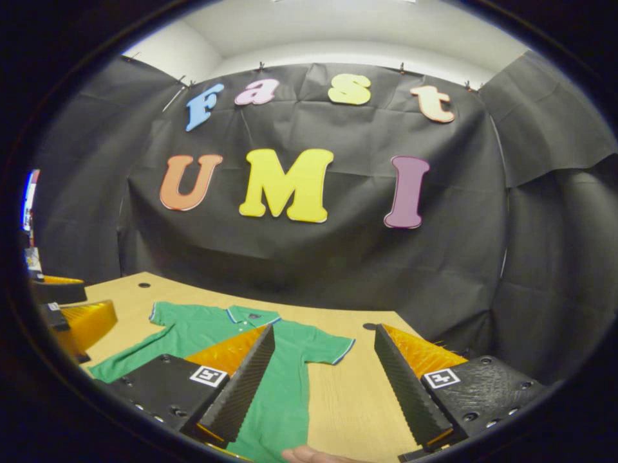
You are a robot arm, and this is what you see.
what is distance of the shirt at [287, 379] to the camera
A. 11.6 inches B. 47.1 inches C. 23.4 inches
A

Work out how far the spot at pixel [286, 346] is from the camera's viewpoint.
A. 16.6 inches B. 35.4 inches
A

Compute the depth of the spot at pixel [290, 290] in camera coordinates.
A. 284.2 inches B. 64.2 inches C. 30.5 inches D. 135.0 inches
C

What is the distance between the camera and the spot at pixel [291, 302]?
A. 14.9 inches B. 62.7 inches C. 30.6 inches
C

